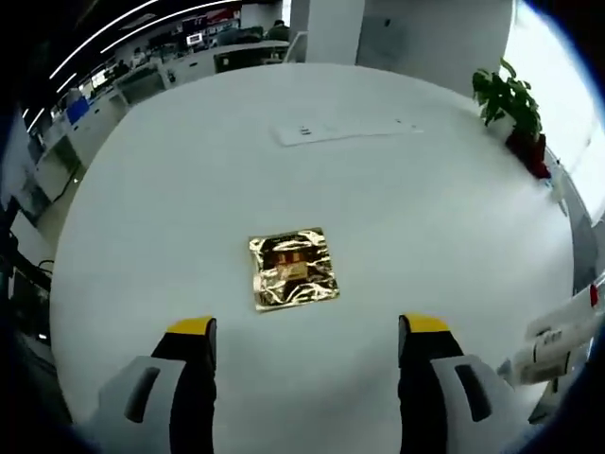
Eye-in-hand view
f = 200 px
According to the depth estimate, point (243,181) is twenty-one centimetres from the camera.
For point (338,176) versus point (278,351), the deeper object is point (338,176).
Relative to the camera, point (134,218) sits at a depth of seventeen centimetres.
